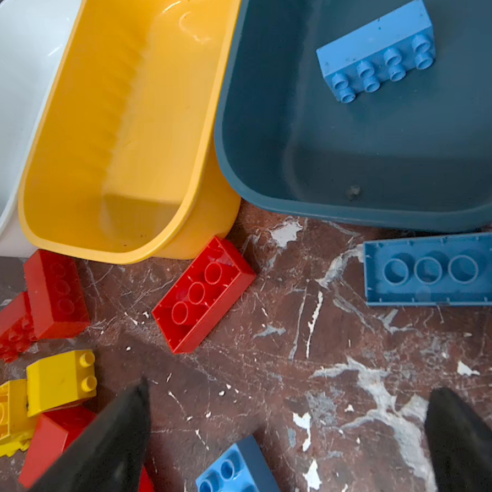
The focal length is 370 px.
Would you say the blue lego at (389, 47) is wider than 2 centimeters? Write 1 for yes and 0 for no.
1

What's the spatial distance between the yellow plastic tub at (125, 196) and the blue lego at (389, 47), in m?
0.230 meters

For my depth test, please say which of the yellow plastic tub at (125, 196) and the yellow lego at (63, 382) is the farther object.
the yellow plastic tub

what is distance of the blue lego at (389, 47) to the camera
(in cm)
20.8 centimeters

